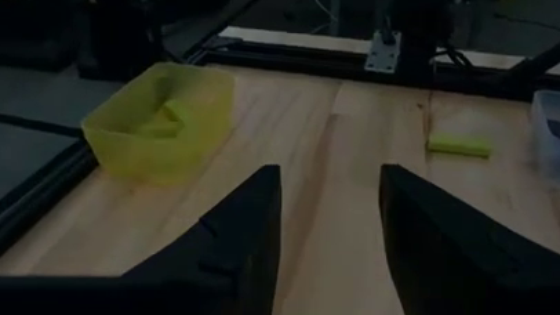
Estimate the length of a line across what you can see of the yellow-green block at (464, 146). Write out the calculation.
Actual size ≈ 7.8 cm
Edges: (428, 142), (491, 149)
Size in pixels = √((491 - 428)² + (149 - 142)²) = 63 px
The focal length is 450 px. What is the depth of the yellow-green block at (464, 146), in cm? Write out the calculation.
Depth = focal length · actual size / size in pixels = 450 · 7.8 / 63 = 55.7 cm
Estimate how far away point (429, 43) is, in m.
0.72
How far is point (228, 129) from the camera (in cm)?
62.2
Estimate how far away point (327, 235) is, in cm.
45.2
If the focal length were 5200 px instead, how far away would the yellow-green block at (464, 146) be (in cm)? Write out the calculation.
Depth = focal length · actual size / size in pixels = 5200 · 7.8 / 63 = 643.8 cm
